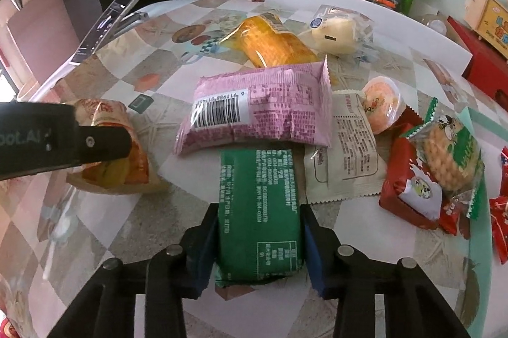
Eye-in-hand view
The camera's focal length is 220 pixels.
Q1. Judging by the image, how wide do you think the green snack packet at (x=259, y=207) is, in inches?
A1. It's about 1.6 in across.

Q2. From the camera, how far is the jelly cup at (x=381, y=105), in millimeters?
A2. 142 mm.

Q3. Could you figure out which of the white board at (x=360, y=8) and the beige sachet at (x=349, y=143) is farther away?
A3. It would be the white board.

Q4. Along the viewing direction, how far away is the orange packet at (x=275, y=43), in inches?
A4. The depth is 6.3 in.

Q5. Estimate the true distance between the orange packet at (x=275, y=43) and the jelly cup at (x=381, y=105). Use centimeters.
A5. It comes to 9.6 cm.

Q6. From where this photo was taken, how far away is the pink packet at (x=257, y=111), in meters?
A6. 0.122 m or so.

